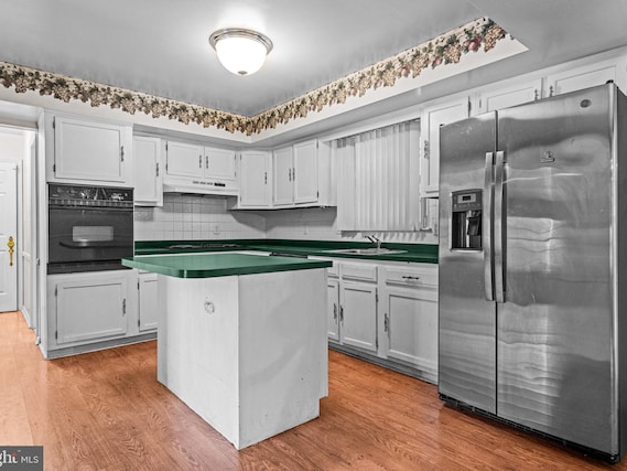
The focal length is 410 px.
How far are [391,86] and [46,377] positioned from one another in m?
3.52

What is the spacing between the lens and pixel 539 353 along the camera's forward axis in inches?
83.4

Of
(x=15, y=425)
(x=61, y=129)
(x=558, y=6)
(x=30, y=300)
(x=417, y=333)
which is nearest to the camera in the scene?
(x=558, y=6)

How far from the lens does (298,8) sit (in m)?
2.57

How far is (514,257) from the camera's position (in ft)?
7.26

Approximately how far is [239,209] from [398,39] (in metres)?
2.97

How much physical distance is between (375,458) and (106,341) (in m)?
3.02

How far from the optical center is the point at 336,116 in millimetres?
3911

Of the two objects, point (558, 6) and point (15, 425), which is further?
point (15, 425)

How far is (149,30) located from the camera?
2.87 m

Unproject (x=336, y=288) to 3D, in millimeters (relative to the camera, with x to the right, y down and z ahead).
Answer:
(212, 480, 3751)

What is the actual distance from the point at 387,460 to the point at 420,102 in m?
2.69

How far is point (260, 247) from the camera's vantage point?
4.90 metres

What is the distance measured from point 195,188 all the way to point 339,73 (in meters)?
2.17

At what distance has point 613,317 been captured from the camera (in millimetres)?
1912

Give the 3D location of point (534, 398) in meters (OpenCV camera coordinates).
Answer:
(1.16, 0.85, 2.14)

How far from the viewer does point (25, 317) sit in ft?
16.9

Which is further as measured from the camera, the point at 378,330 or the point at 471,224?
the point at 378,330

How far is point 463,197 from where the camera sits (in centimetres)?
246

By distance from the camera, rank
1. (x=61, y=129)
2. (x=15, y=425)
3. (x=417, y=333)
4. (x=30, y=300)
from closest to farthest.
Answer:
1. (x=15, y=425)
2. (x=417, y=333)
3. (x=61, y=129)
4. (x=30, y=300)

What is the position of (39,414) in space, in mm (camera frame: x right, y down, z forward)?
(-1672, 1089, 2547)

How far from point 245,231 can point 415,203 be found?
8.89ft

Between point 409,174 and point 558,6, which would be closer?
point 558,6
